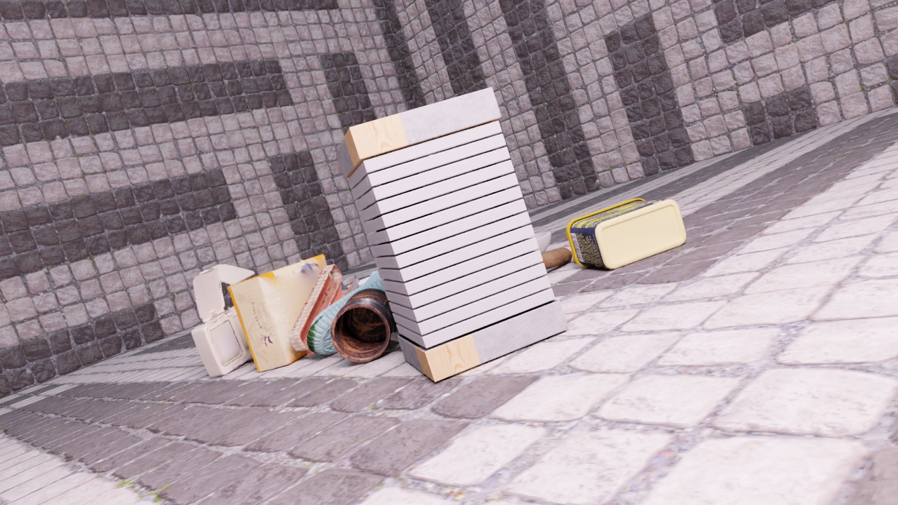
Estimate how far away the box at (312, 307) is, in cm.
102.2
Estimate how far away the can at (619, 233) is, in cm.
93.1
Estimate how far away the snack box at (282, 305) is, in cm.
106.3
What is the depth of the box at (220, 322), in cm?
113.0
